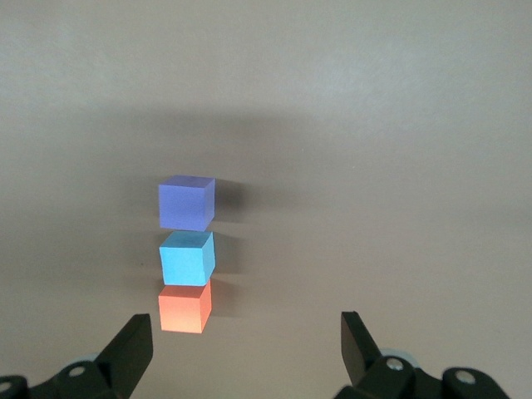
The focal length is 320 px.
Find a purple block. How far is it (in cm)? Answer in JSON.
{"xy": [185, 195], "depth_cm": 41.8}
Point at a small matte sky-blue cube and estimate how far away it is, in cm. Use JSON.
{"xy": [187, 251], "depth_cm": 44.3}
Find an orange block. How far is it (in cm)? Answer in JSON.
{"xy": [185, 307], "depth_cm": 47.1}
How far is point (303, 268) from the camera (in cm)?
50.0
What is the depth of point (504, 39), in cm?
38.6
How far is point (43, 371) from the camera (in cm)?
61.0
